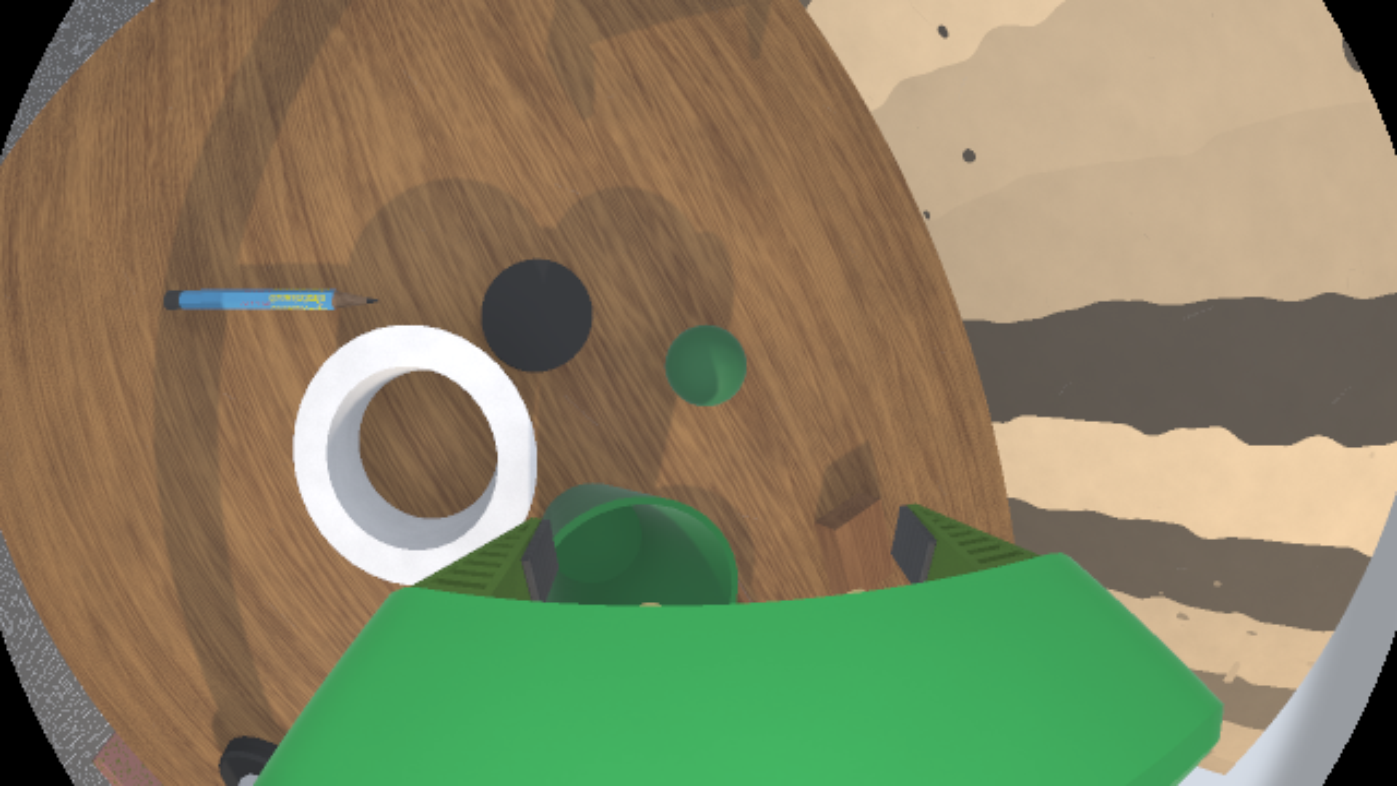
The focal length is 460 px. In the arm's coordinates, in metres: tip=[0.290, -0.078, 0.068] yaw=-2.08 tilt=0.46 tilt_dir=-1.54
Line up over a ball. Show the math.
Ball: pixel (706, 365)
Where the gripper would land: (664, 501)
Gap right in the picture ≈ 0.039 m
Gap up in the picture ≈ 0.051 m
Picture right, in the arm's axes = (cos(yaw), sin(yaw)) = (cos(-2.08), sin(-2.08)) = (-0.487, -0.873)
Picture up, in the arm's axes = (-sin(yaw), cos(yaw)) = (0.873, -0.487)
Move = gap right × picture right + gap up × picture up = 0.039 × (-0.487, -0.873) + 0.051 × (0.873, -0.487) = (0.026, -0.059) m
Target = tip + move = (0.290, -0.078) + (0.026, -0.059) = (0.316, -0.137) m
Distance to move = √(0.026² + (-0.059)²) = 0.064 m
Lined up to begin with (within 0.02 m)? 0.064 ≥ 0.02, so no
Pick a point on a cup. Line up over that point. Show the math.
Cup: pixel (636, 551)
Where the gripper would land: (664, 501)
Gap right in the picture ≈ 0.011 m, after correcting for the viewing angle (in raw pixels, the point is left of the landing spot)
Gap up in the picture ≈ -0.051 m
Picture right, in the arm's axes = (cos(yaw), sin(yaw)) = (cos(-2.08), sin(-2.08)) = (-0.487, -0.873)
Picture up, in the arm's axes = (-sin(yaw), cos(yaw)) = (0.873, -0.487)
Move = gap right × picture right + gap up × picture up = 0.011 × (-0.487, -0.873) + (-0.051) × (0.873, -0.487) = (-0.050, 0.015) m
Target = tip + move = (0.290, -0.078) + (-0.050, 0.015) = (0.240, -0.063) m
Distance to move = √((-0.050)² + 0.015²) = 0.052 m
Lined up to begin with (within 0.02 m)? 0.052 ≥ 0.02, so no
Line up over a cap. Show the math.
Cap: pixel (535, 315)
Where the gripper would land: (664, 501)
Gap right in the picture ≈ -0.038 m
Gap up in the picture ≈ 0.077 m
Picture right, in the arm's axes = (cos(yaw), sin(yaw)) = (cos(-2.08), sin(-2.08)) = (-0.487, -0.873)
Picture up, in the arm's axes = (-sin(yaw), cos(yaw)) = (0.873, -0.487)
Move = gap right × picture right + gap up × picture up = -0.038 × (-0.487, -0.873) + 0.077 × (0.873, -0.487) = (0.086, -0.004) m
Target = tip + move = (0.290, -0.078) + (0.086, -0.004) = (0.376, -0.082) m
Distance to move = √(0.086² + (-0.004)²) = 0.086 m
Lined up to begin with (within 0.02 m)? 0.086 ≥ 0.02, so no
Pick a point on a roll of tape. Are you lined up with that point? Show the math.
Roll of tape: pixel (348, 483)
Where the gripper would land: (664, 501)
Gap right in the picture ≈ -0.132 m
Gap up in the picture ≈ 0.002 m
Picture right, in the arm's axes = (cos(yaw), sin(yaw)) = (cos(-2.08), sin(-2.08)) = (-0.487, -0.873)
Picture up, in the arm's axes = (-sin(yaw), cos(yaw)) = (0.873, -0.487)
Move = gap right × picture right + gap up × picture up = -0.132 × (-0.487, -0.873) + 0.002 × (0.873, -0.487) = (0.066, 0.114) m
Target = tip + move = (0.290, -0.078) + (0.066, 0.114) = (0.356, 0.036) m
Distance to move = √(0.066² + 0.114²) = 0.132 m
Lined up (within 0.02 m)? 0.132 ≥ 0.02, so no
